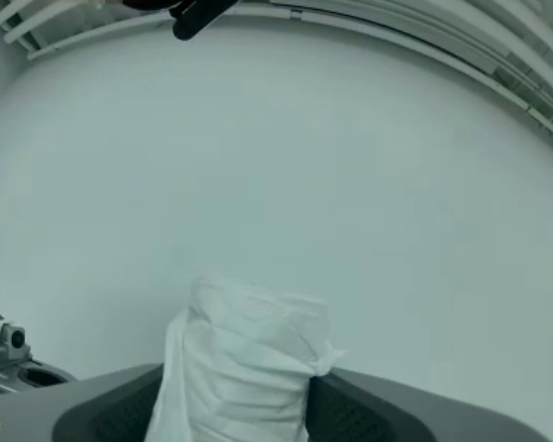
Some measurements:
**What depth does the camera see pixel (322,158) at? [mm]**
591 millimetres.

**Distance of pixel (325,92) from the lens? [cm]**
Looks like 73.1 centimetres.

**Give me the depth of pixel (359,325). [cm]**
I'd say 41.1 centimetres.

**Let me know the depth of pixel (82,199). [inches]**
Depth: 19.4 inches.

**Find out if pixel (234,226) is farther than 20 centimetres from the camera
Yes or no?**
yes

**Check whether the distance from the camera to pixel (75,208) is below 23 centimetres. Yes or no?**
no

